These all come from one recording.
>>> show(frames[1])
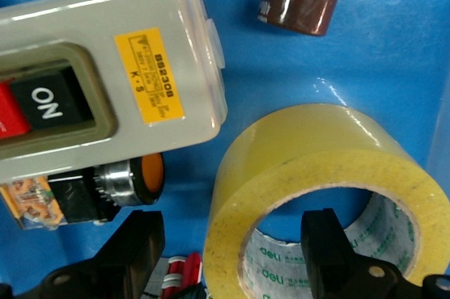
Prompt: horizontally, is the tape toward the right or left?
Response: right

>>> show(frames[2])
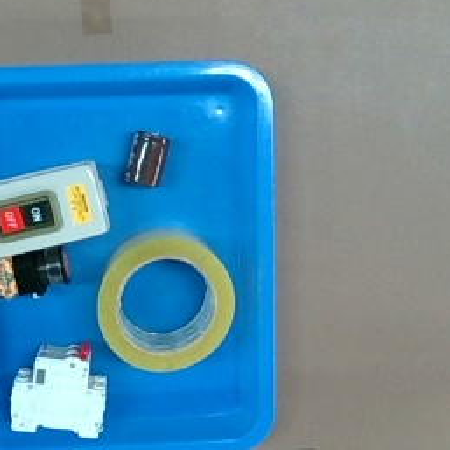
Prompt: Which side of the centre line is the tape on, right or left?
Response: left

